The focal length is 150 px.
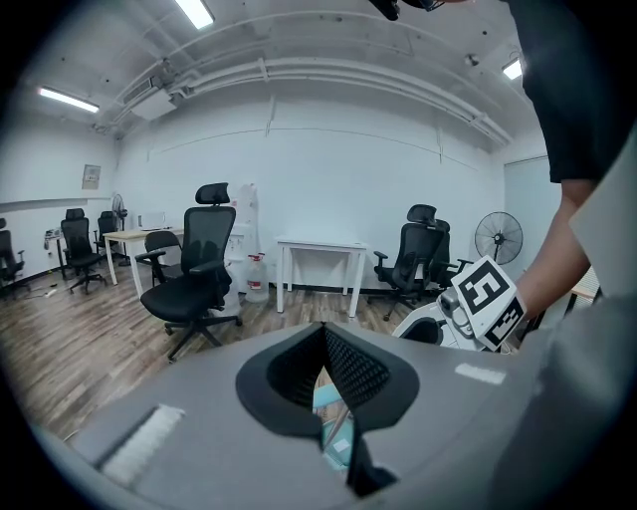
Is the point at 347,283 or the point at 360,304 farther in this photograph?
the point at 347,283

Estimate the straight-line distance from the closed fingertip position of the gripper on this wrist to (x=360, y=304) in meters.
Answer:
1.74

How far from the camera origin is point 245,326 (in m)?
1.15

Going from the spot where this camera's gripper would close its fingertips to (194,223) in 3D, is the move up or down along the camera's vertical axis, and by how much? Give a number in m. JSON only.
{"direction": "up", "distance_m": 0.284}

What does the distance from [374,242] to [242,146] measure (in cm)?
209.0

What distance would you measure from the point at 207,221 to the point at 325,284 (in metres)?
1.48

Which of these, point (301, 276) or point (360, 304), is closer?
point (360, 304)

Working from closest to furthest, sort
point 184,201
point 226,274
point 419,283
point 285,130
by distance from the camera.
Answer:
point 226,274
point 419,283
point 285,130
point 184,201

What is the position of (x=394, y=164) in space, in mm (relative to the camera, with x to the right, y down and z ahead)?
(944, -1102, 1606)

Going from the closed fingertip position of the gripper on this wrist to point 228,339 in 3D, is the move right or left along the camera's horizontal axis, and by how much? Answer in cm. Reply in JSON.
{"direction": "left", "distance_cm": 71.4}

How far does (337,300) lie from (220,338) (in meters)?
1.28

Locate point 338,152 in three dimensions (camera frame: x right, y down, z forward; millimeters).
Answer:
(234, -1191, 1588)

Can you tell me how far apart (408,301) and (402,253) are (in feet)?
2.63

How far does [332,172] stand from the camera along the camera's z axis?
1.64m

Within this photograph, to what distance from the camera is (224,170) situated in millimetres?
1614

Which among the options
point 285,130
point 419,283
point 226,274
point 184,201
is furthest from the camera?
point 184,201

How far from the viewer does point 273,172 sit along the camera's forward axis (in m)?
1.64

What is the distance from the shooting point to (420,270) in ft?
4.14

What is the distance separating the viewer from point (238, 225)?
5.015 feet

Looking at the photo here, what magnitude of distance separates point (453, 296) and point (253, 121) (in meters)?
2.45

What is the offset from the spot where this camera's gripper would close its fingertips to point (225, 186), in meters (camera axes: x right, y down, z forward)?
(-0.725, -0.558, 0.873)

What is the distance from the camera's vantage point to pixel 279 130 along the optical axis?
1.53 m

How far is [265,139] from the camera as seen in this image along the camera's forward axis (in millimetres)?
1548

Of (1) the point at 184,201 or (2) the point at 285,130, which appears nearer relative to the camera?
(2) the point at 285,130

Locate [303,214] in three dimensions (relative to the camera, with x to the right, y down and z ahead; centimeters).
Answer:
(-19.3, -45.2, 174.3)

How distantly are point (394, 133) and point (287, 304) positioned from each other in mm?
2498

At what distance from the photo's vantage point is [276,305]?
60.27 inches
